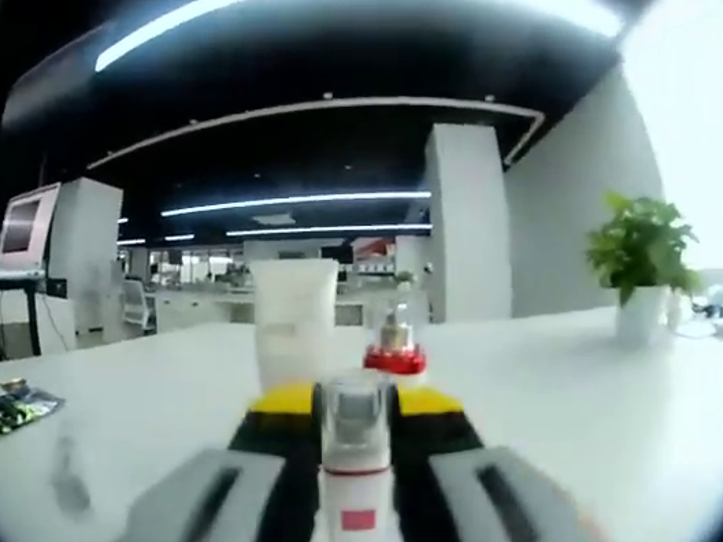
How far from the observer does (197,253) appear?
4303 millimetres

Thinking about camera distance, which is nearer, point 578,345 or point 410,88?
point 578,345

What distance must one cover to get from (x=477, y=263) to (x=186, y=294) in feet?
9.949

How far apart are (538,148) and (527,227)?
3.195 ft

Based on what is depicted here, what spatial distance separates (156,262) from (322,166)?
3456 mm

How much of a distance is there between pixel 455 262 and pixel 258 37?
271.4cm

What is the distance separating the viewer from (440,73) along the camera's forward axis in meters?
2.066

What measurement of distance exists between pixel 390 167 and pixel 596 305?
3.189 metres

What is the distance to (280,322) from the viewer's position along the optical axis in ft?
0.574

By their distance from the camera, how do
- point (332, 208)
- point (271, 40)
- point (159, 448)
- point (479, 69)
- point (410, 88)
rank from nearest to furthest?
1. point (159, 448)
2. point (271, 40)
3. point (479, 69)
4. point (410, 88)
5. point (332, 208)

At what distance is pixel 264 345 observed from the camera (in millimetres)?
175

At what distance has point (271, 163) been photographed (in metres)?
3.707

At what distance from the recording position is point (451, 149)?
9.140 ft

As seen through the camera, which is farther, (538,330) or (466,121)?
(466,121)

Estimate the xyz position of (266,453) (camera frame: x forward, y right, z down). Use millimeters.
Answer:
(63, -25, 49)

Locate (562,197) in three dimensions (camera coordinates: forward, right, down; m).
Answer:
(2.356, 2.061, -0.726)

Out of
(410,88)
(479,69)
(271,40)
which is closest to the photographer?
(271,40)

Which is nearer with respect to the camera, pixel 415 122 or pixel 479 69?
pixel 479 69

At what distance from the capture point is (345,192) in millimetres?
4268

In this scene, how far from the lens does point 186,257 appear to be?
4.286m

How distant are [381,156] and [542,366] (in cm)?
362.2

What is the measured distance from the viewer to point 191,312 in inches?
100.68

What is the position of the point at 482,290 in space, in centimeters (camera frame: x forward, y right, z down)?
(272.6, 122.3, 20.7)
